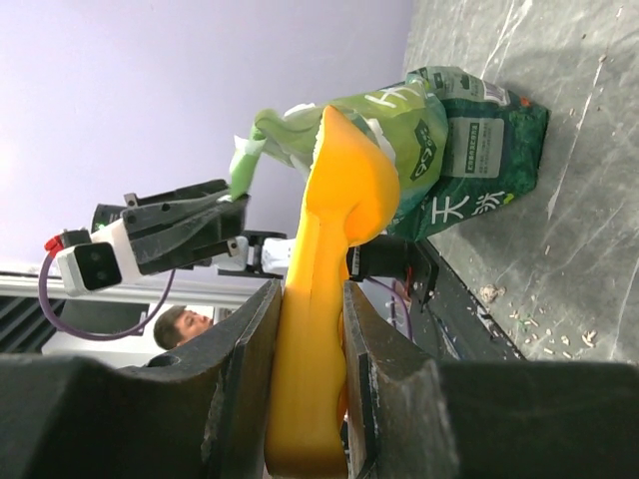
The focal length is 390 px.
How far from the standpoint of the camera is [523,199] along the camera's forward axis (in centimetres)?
31.7

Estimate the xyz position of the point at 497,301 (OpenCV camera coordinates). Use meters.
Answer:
(0.150, 0.056, 0.342)

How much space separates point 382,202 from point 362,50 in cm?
63.2

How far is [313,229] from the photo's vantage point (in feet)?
0.544

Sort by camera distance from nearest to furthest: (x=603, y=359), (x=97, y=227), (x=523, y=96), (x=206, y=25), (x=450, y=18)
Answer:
(x=603, y=359) → (x=523, y=96) → (x=97, y=227) → (x=450, y=18) → (x=206, y=25)

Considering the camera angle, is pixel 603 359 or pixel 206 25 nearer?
pixel 603 359

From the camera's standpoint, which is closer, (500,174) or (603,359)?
(603,359)

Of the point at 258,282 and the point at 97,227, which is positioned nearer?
the point at 97,227

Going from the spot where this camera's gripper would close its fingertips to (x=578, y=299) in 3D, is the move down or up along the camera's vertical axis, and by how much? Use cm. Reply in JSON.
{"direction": "down", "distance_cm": 2.2}

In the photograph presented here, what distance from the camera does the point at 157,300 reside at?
34.03 inches

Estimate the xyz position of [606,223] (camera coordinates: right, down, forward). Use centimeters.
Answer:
(16.7, -0.9, 23.2)

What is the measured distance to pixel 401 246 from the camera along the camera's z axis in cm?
55.4

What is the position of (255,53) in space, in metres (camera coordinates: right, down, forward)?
(-0.133, -0.342, 0.724)

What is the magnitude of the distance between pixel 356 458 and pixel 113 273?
0.345 metres

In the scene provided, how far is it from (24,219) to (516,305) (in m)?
0.951

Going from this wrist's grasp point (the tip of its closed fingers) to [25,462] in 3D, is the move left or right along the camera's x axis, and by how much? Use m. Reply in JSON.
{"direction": "left", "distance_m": 0.017}

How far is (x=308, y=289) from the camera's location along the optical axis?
0.448 feet

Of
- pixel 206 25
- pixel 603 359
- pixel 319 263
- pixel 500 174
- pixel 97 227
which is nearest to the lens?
pixel 319 263

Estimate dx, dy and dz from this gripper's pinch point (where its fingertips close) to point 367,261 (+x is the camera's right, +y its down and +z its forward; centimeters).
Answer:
(6.3, 1.6, 39.8)

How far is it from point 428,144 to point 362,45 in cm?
53.9

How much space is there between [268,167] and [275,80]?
167mm

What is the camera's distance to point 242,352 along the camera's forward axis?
7.7 centimetres

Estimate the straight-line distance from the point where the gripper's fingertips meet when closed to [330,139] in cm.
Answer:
8.4

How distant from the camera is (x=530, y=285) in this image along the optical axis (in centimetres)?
29.9

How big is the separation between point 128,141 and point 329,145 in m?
0.717

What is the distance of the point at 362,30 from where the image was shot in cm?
71.7

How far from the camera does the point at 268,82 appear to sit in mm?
743
